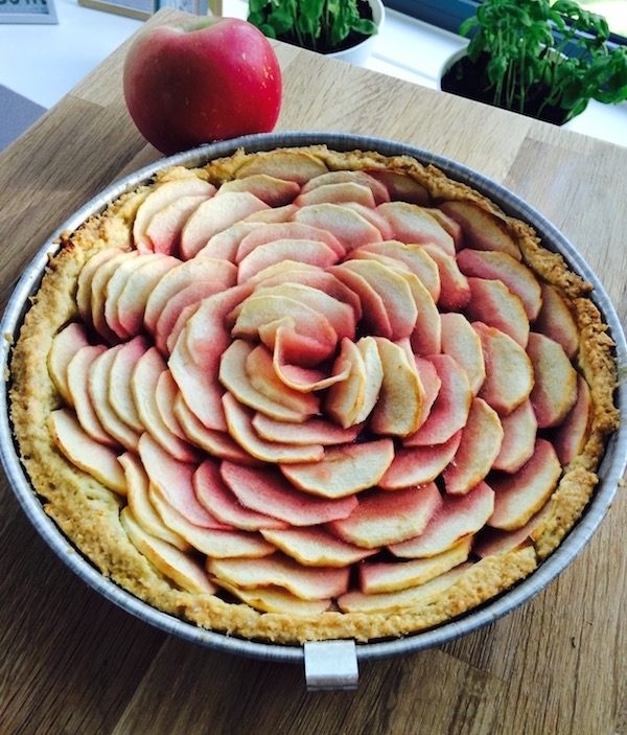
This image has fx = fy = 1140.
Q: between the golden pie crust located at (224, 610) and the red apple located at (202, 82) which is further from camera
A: The red apple
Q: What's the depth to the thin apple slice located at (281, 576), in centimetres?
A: About 41.7 cm
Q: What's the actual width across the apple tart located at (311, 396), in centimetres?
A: About 23.8 cm
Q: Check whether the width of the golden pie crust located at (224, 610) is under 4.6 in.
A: No
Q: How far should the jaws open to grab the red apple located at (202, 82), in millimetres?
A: About 71 mm
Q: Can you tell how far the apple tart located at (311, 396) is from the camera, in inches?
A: About 17.5 in
